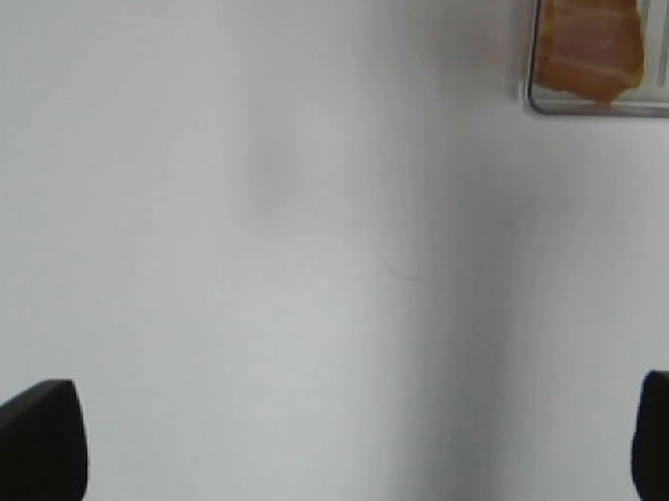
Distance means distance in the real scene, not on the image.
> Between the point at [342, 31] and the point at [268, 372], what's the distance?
0.162 meters
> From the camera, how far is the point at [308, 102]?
0.308 meters
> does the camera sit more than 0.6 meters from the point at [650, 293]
no
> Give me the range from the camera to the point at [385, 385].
0.330 meters
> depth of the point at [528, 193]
0.312 meters
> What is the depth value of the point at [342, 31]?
0.302 meters
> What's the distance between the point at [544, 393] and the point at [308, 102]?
0.178 meters
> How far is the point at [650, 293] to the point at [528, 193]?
0.076 meters
